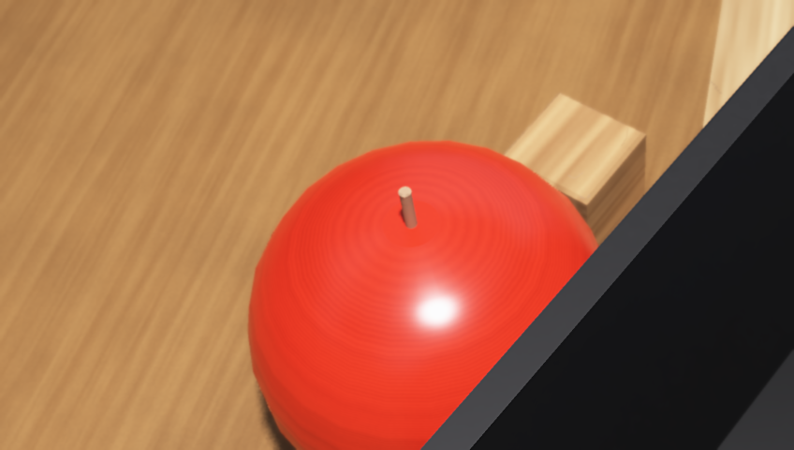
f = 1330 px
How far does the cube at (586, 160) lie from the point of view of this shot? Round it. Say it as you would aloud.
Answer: thirty-three centimetres
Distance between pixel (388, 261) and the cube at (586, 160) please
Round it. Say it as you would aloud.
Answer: nine centimetres
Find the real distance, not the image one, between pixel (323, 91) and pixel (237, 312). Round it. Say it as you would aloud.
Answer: eight centimetres
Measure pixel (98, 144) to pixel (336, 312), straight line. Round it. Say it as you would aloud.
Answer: fifteen centimetres
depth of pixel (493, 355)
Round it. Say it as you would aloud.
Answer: twenty-five centimetres
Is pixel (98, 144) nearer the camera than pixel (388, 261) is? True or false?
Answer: false
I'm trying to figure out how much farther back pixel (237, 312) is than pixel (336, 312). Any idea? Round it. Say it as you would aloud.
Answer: nine centimetres
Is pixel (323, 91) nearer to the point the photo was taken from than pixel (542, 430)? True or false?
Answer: false
